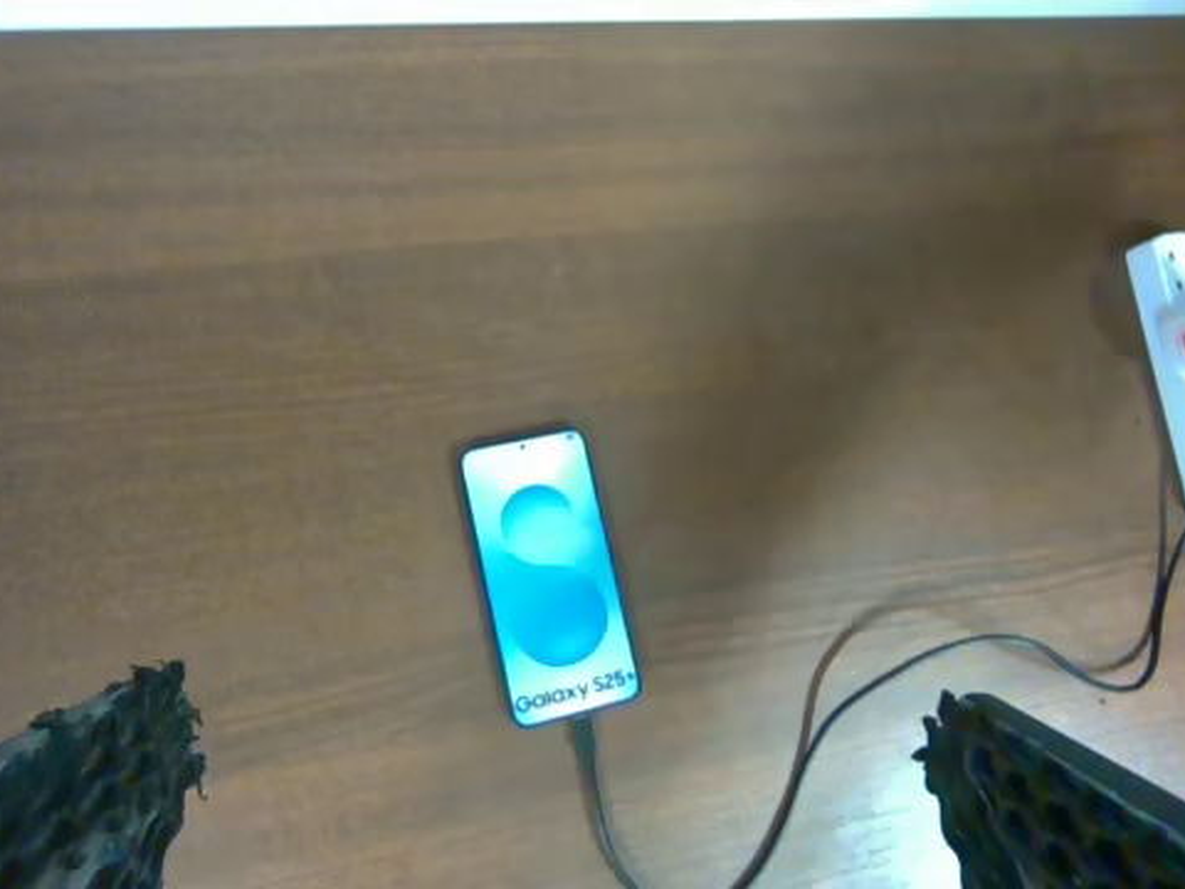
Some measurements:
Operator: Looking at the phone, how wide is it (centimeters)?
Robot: 7.5 cm
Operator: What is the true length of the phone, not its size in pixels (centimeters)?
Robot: 15.9 cm
